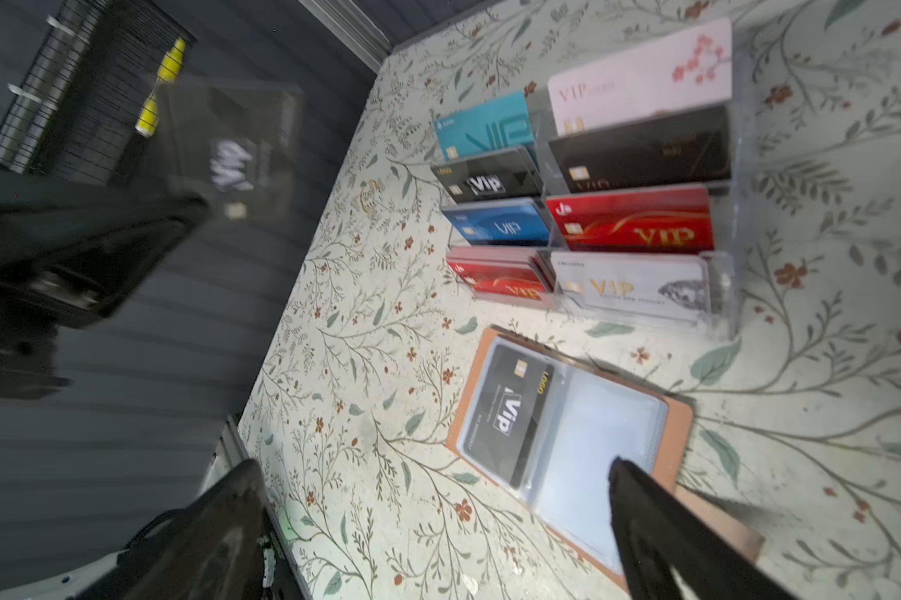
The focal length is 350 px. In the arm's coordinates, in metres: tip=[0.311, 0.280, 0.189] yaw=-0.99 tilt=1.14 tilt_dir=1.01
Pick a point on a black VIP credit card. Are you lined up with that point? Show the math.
Black VIP credit card: pixel (520, 375)
Where the gripper would land if lowered vertically: (632, 480)
Offset right in the image ≈ -0.060 m
Offset up in the image ≈ 0.068 m
Image right, in the arm's axes = (cos(yaw), sin(yaw)) = (cos(-0.99), sin(-0.99)) = (0.549, -0.836)
Image up, in the arm's axes = (-sin(yaw), cos(yaw)) = (0.836, 0.549)
Move = offset right × image right + offset up × image up = -0.060 × (0.549, -0.836) + 0.068 × (0.836, 0.549) = (0.024, 0.087) m
New position = tip + move = (0.311, 0.280) + (0.024, 0.087) = (0.335, 0.367) m
Distance to move = √(0.024² + 0.087²) = 0.090 m
Lined up (within 0.02 m)? 0.090 ≥ 0.02, so no
